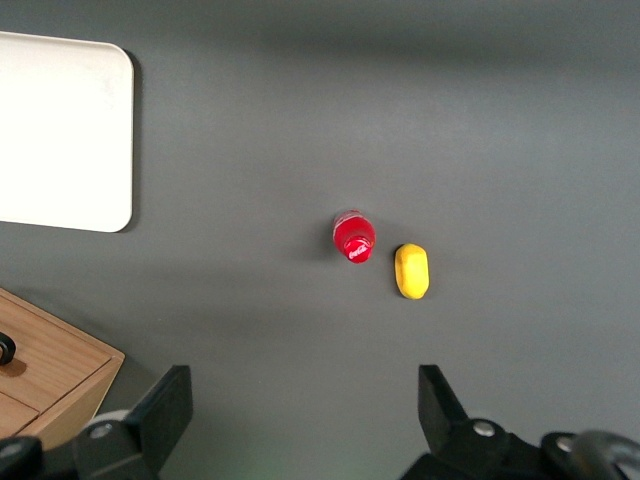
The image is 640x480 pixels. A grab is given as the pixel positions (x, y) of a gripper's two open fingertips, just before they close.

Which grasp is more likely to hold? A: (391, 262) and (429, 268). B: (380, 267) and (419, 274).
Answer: A

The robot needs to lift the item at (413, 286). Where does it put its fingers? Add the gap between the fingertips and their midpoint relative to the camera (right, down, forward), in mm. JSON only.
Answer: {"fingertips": [[388, 271], [431, 266]], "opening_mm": 63, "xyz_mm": [126, 43, 573]}

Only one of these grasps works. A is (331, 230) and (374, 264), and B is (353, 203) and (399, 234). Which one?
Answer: A

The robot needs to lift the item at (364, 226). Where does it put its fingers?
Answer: [[332, 268], [382, 220]]

